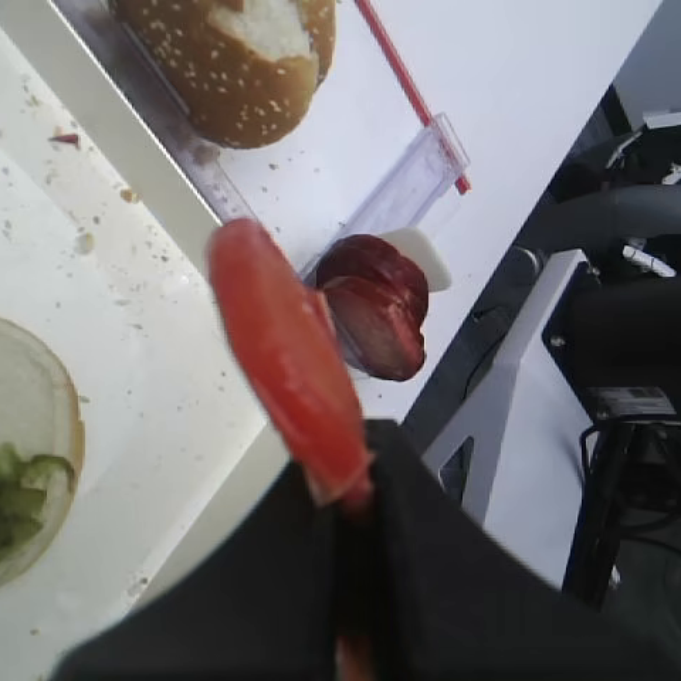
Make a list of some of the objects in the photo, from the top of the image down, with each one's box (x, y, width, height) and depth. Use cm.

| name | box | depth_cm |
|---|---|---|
| sesame bun | [112, 0, 223, 149] | 24.4 |
| red stick | [356, 0, 115, 194] | 40.3 |
| clear plastic holder | [51, 0, 417, 291] | 41.9 |

